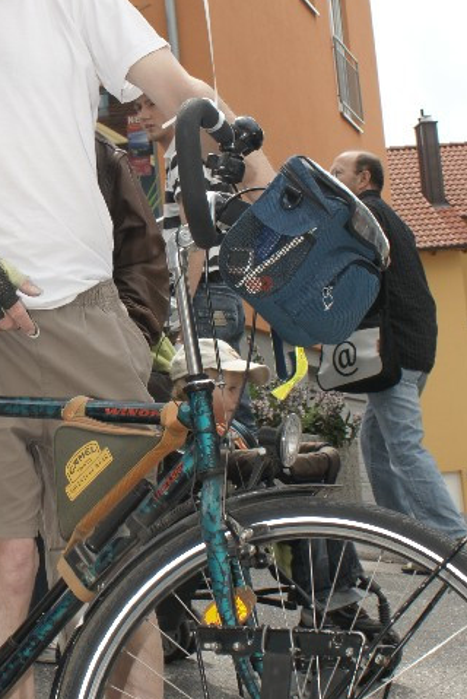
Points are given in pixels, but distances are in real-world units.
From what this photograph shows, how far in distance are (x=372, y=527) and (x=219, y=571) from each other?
260 mm

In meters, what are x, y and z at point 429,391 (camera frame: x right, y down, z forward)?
(4.53, 0.96, 36.17)

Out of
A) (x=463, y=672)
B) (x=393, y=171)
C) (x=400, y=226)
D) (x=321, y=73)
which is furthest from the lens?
(x=393, y=171)

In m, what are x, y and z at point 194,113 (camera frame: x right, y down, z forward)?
(-0.06, -0.37, 2.42)

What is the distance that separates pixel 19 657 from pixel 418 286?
4181 mm

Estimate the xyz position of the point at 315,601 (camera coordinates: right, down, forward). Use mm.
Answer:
(127, 392, 2446)

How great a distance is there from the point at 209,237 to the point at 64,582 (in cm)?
69

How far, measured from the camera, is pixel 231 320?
259 cm

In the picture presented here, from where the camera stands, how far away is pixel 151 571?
2469mm

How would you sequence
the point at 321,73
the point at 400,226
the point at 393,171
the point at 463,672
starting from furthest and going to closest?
the point at 393,171 > the point at 321,73 > the point at 400,226 > the point at 463,672

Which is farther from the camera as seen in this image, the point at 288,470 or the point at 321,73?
the point at 321,73

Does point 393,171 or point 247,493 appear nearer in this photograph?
point 247,493

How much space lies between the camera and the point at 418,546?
2.30m

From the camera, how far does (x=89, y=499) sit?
2.66 metres

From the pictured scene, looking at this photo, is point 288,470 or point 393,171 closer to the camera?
point 288,470

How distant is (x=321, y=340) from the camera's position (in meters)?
2.46

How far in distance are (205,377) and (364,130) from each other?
69.2 feet

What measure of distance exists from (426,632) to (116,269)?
6.68 feet

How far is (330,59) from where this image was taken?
2147 cm

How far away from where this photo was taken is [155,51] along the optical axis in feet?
10.0

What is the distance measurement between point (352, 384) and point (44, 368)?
12.2 ft

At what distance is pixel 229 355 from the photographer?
367cm

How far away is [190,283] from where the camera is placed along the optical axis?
2.63 m
